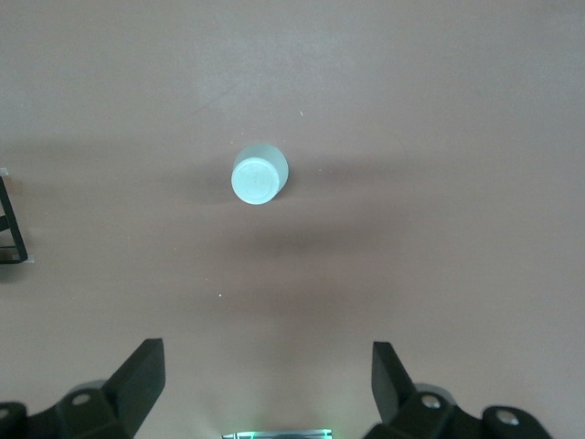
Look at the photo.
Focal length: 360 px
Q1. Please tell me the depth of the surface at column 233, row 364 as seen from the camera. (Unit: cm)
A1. 59.4 cm

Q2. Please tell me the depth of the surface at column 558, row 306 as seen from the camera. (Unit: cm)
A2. 56.6 cm

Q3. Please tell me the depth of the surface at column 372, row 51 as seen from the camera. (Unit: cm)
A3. 45.1 cm

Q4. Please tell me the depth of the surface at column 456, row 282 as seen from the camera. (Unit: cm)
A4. 55.1 cm

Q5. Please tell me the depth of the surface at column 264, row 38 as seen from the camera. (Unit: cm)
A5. 44.6 cm

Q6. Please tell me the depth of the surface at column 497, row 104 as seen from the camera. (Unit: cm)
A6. 47.2 cm

